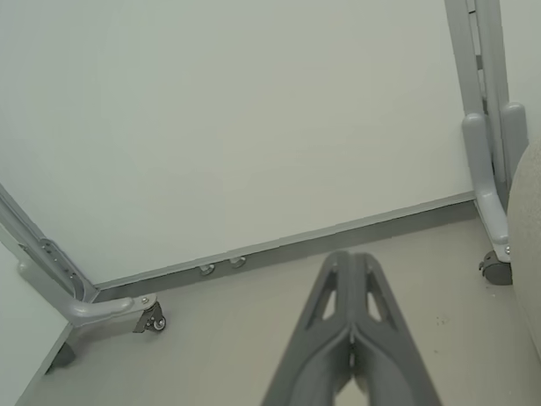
nearer to lens (point (x=493, y=124) / point (x=82, y=118)): Point (x=493, y=124)
depth of point (x=255, y=146): 33.2 in
point (x=219, y=68) depth from viewpoint: 30.5 in
point (x=443, y=298) camera distance: 28.0 in
point (x=514, y=18) depth from viewpoint: 25.0 in
distance from camera to point (x=154, y=81): 32.0 in
